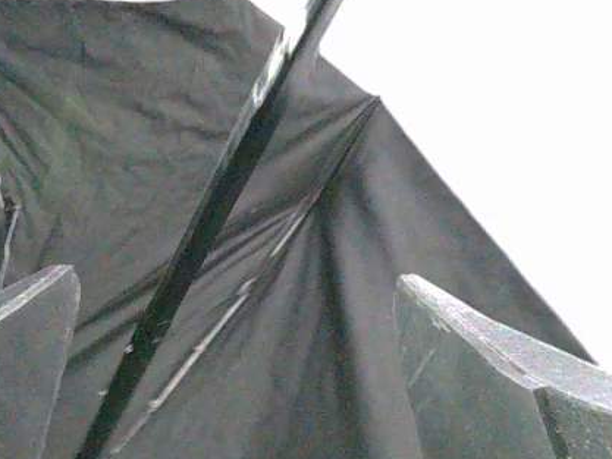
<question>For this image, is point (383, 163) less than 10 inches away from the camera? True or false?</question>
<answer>false</answer>
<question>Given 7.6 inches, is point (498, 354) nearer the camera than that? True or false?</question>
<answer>true</answer>
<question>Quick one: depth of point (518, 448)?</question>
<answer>Looking through the camera, point (518, 448) is about 3.3 inches away.</answer>
